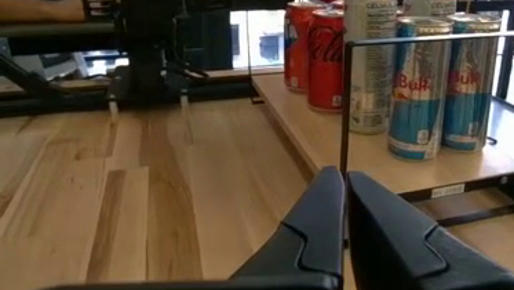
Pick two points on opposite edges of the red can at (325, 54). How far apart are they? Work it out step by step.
Real size ≈ 12.8 cm
Edges: (324, 111), (327, 10)
Size in pixels = sqrt((327 - 324)^2 + (111 - 10)^2) = 101 px
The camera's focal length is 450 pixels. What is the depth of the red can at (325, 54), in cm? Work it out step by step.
Distance = focal length * real size / size in pixels = 450 * 12.8 / 101 = 57.0 cm
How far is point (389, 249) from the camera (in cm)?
6.8
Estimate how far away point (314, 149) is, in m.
0.477
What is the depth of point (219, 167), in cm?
52.7
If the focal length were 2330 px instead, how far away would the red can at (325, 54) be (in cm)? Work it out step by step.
Distance = focal length * real size / size in pixels = 2330 * 12.8 / 101 = 295.3 cm
